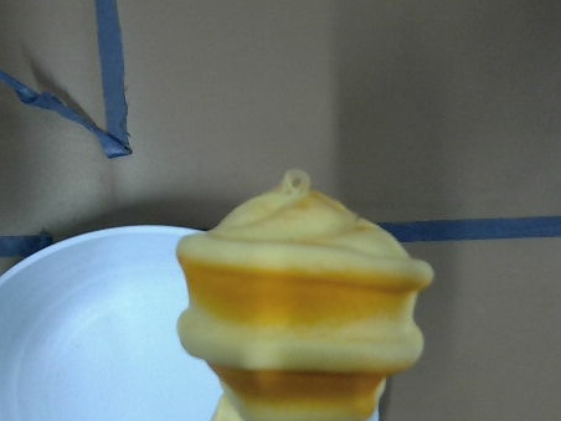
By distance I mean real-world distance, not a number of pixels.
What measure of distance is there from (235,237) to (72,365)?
18.3 centimetres

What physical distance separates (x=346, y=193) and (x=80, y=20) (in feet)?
0.444

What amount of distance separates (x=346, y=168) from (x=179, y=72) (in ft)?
0.274

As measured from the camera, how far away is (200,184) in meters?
0.257

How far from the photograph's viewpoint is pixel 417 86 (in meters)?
0.251

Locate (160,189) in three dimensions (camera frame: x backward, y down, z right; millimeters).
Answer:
(-256, -9, -54)

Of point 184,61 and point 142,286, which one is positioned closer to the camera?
point 184,61

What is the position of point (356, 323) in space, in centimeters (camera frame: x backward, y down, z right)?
(-12.4, 2.4, 1.6)

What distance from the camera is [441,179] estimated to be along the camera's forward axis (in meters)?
0.262

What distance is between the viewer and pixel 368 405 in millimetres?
127

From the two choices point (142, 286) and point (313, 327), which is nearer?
point (313, 327)

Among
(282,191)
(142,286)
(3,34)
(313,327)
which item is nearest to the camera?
(313,327)

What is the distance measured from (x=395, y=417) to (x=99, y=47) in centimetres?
22.4

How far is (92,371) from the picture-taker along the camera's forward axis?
275mm

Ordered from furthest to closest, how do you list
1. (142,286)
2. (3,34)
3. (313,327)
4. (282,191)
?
(142,286) → (3,34) → (282,191) → (313,327)

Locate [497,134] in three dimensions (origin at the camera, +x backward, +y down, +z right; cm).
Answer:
(-25.8, -3.3, 9.4)

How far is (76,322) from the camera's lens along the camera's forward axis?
0.267 m

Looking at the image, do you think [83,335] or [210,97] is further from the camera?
[83,335]

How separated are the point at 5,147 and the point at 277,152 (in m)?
0.119

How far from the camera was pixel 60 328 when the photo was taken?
0.874ft

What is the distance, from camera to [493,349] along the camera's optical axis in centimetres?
28.5

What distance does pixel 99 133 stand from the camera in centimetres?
24.6

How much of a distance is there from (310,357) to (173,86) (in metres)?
0.158
